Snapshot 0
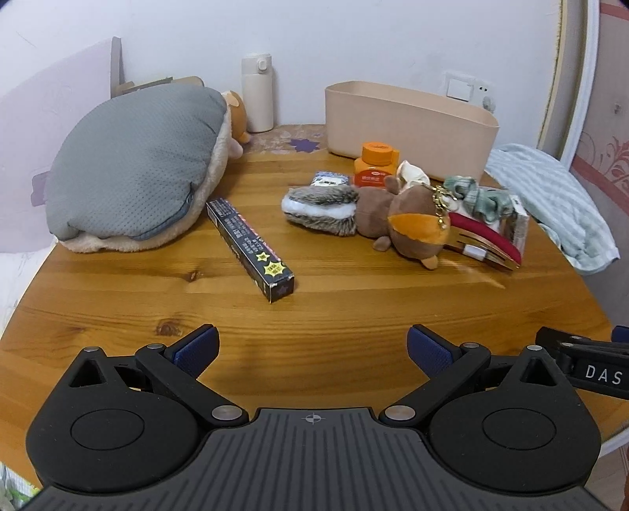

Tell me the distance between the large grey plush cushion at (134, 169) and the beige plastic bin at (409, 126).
14.8 inches
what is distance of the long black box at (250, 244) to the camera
10.6 inches
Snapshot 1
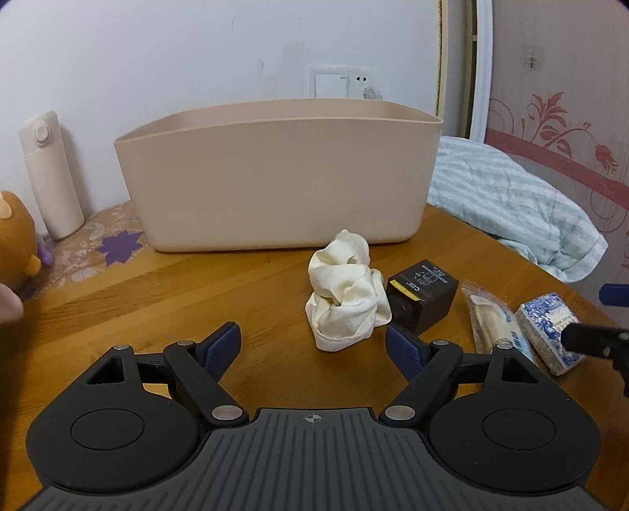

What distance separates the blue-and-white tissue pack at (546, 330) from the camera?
5.8 inches
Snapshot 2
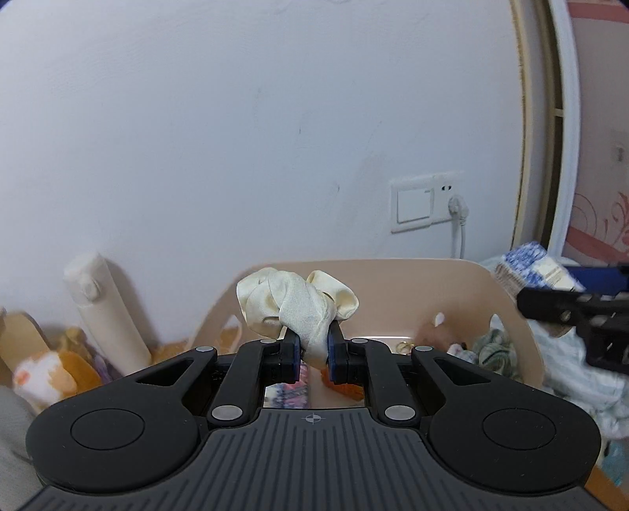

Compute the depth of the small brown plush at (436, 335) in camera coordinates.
11.0 inches
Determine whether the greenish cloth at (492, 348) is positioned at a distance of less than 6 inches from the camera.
Nope
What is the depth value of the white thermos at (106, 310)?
11.5 inches
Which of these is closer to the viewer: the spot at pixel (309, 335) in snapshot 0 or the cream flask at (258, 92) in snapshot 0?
The spot at pixel (309, 335) in snapshot 0
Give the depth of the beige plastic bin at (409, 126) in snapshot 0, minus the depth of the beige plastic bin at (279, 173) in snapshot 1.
7.4 inches
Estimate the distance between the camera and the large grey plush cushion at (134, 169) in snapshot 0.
10.1 inches
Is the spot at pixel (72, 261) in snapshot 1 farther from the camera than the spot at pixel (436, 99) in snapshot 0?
Nope
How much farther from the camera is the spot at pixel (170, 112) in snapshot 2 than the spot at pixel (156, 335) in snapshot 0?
2.9 inches
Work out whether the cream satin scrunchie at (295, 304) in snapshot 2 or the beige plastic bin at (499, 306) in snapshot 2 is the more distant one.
The beige plastic bin
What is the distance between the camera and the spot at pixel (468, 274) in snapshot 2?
12.1 inches
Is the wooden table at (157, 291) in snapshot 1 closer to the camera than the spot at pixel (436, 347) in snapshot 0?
Nope
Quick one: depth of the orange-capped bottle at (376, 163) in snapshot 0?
13.1 inches
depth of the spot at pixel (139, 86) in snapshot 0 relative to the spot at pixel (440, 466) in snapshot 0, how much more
17.0 inches
